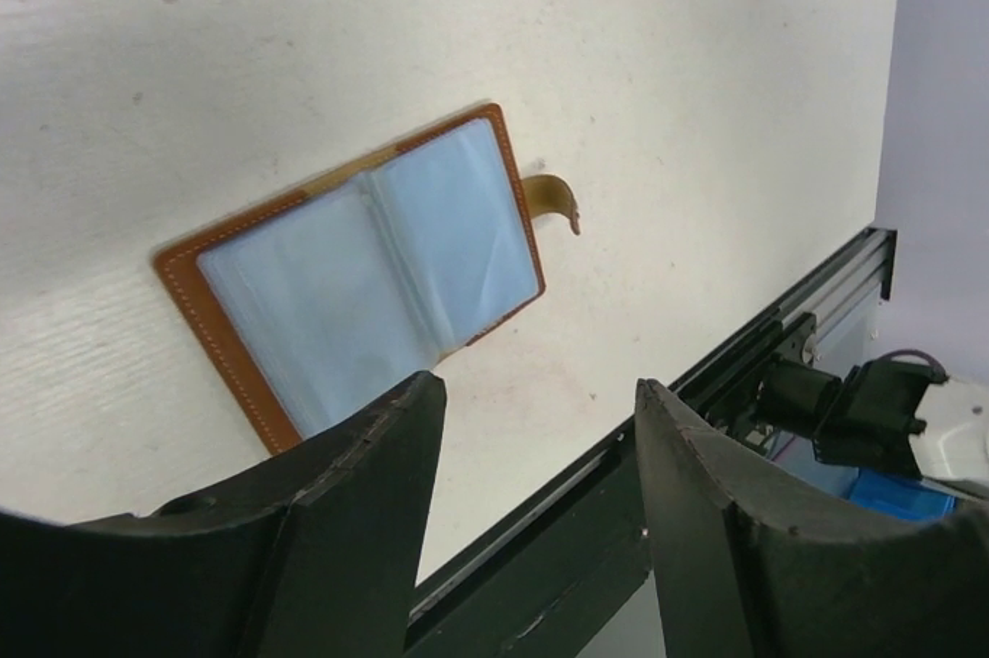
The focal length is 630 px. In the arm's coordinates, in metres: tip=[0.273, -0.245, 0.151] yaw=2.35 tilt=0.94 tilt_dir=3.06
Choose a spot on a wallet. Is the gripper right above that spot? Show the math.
Wallet: at (341, 284)
Spot straight below the gripper: (290, 280)
Offset right in the image ~ 0.019 m
Offset up in the image ~ -0.005 m
Image right, in the arm's axes = (cos(yaw), sin(yaw)) = (cos(2.35), sin(2.35)) = (-0.703, 0.711)
Image up, in the arm's axes = (-sin(yaw), cos(yaw)) = (-0.711, -0.703)
Move = offset right * image right + offset up * image up = 0.019 * (-0.703, 0.711) + (-0.005) * (-0.711, -0.703) = (-0.010, 0.017) m
Goal = tip + move = (0.273, -0.245) + (-0.010, 0.017) = (0.263, -0.228) m
Length of the move = sqrt((-0.010)**2 + 0.017**2) = 0.01972 m
Lined up (within 0.02 m)? 0.01972 < 0.02, so yes
